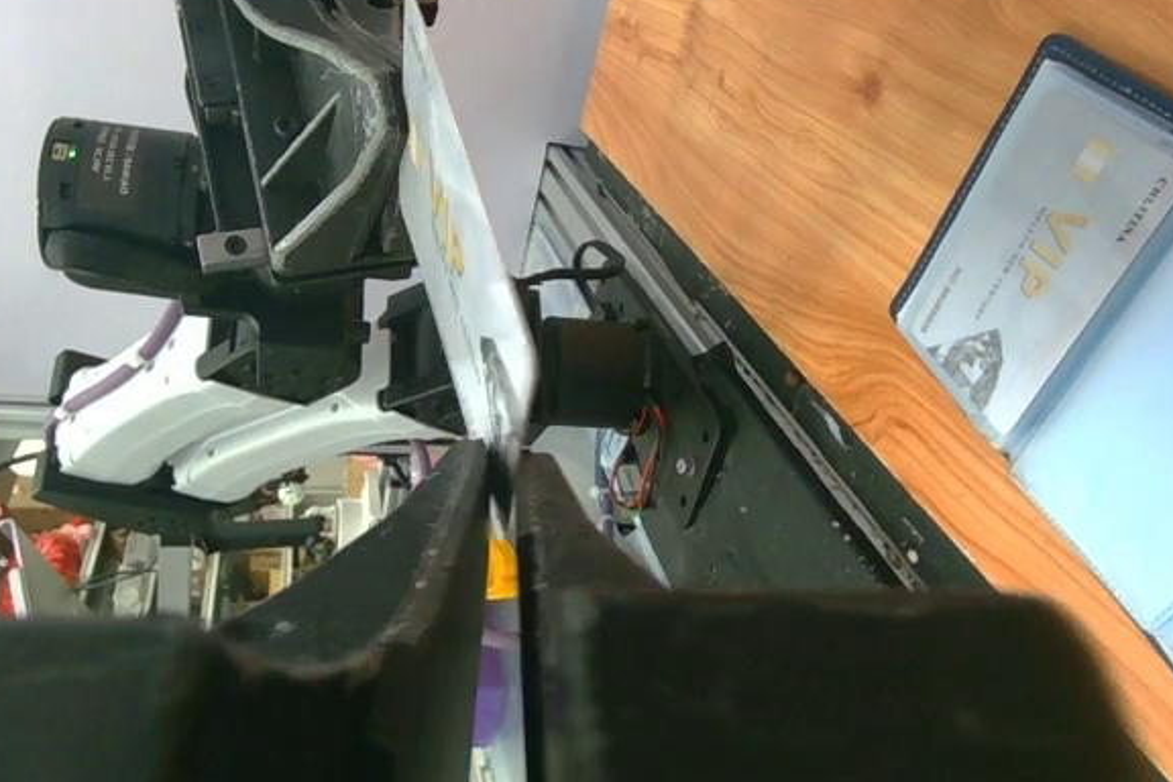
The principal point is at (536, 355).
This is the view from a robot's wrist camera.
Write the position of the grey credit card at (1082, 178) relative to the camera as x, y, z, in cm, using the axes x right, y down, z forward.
(14.6, -4.8, 23.2)
